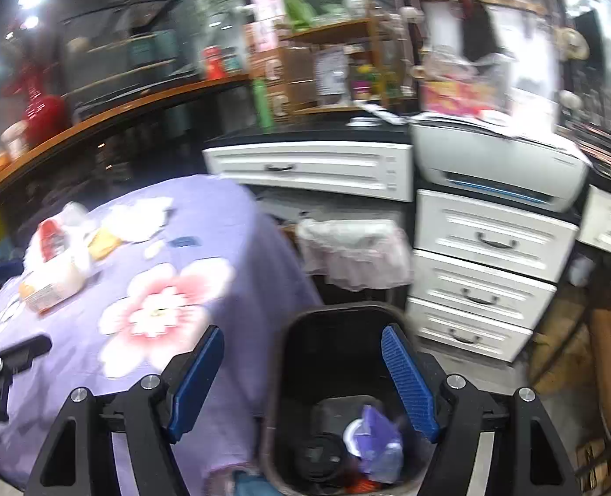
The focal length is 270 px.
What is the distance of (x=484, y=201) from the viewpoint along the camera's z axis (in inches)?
20.32

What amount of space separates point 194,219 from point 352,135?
1.473ft

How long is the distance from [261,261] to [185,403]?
27.0 centimetres

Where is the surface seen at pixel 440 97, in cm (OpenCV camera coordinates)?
(32.2, -36.2, 50.9)

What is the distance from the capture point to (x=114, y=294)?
259 mm

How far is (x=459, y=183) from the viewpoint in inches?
20.59

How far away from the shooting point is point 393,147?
1.885 ft

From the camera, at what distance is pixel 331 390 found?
0.54m

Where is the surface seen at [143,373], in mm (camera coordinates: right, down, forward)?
(-127, 98, 166)

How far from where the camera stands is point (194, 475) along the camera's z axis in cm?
17.4

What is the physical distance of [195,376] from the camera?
0.08m

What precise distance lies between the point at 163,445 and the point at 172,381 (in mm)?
28

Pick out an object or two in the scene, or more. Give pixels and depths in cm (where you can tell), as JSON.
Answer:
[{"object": "table trash", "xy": [56, 242]}, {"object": "dark round cup", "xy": [319, 456], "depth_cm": 30.8}, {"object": "white bag", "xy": [355, 247], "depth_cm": 75.6}, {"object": "black bin", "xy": [337, 309], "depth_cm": 42.1}, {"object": "purple wrapper", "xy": [376, 434]}, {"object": "printer", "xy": [498, 163], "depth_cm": 41.9}]

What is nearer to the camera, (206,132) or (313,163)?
(313,163)

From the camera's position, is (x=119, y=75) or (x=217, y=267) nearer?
(x=217, y=267)

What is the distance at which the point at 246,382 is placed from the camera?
0.27 metres

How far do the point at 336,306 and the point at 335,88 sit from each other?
2.324ft

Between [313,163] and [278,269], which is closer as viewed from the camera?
[278,269]
